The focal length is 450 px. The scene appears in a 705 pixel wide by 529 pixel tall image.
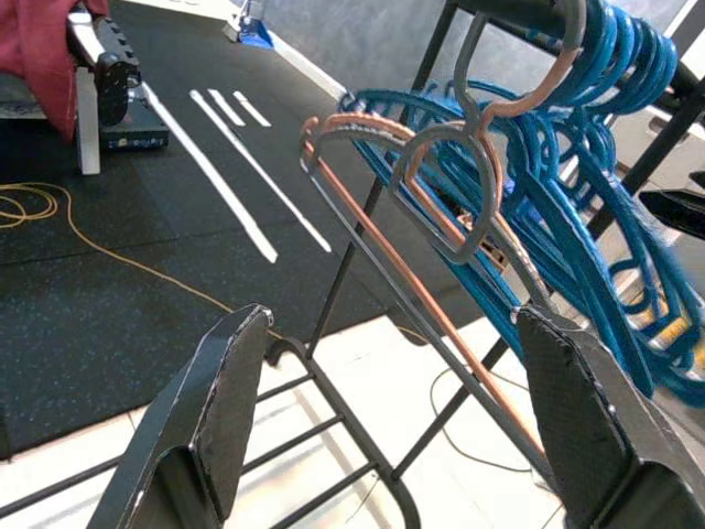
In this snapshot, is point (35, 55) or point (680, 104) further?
point (35, 55)

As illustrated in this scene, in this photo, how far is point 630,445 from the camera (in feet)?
0.21

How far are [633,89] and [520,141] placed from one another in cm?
9.4

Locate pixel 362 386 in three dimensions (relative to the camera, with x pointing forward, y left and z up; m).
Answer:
(1.062, -0.023, -0.289)

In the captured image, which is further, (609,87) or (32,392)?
(32,392)

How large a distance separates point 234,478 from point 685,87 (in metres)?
0.47

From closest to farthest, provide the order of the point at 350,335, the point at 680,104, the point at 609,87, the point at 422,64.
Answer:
1. the point at 609,87
2. the point at 680,104
3. the point at 422,64
4. the point at 350,335

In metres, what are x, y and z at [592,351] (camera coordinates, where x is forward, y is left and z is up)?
(0.082, -0.044, -0.016)

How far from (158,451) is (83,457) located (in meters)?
0.90

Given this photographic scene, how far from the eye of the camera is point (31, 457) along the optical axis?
760 millimetres

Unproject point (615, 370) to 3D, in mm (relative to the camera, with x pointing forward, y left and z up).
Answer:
(77, -45, -18)

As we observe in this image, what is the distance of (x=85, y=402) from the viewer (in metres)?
0.84

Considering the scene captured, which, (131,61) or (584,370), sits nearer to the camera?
(584,370)

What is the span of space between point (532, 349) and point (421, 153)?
208 mm

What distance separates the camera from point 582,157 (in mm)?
319

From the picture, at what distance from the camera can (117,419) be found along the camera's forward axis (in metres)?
0.84

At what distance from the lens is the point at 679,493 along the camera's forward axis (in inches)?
2.54

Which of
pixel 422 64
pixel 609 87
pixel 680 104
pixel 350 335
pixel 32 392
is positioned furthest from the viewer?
pixel 350 335

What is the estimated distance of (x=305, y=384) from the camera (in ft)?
3.36

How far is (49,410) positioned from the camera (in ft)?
2.68

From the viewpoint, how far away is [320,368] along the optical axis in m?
0.96

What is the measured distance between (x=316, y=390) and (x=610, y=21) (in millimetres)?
922
